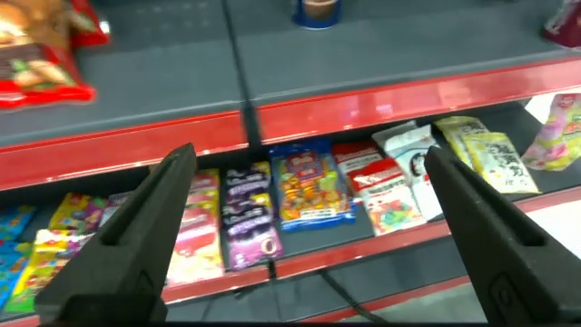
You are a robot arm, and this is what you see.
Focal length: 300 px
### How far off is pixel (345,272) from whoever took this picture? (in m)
That's 1.017 m.

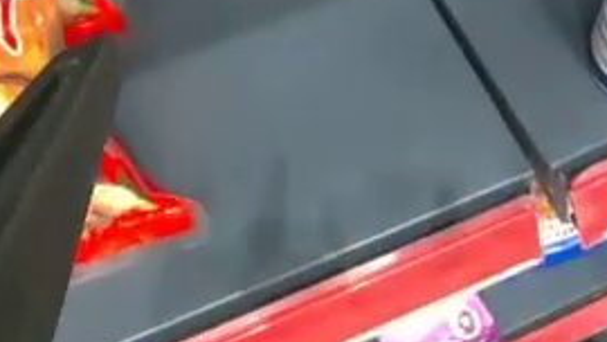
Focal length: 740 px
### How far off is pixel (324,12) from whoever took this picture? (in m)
That's 0.399 m.

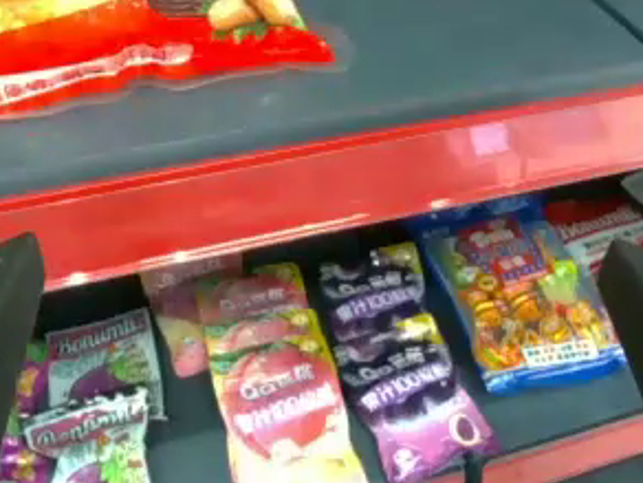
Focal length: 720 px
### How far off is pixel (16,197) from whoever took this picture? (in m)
That's 0.276 m.

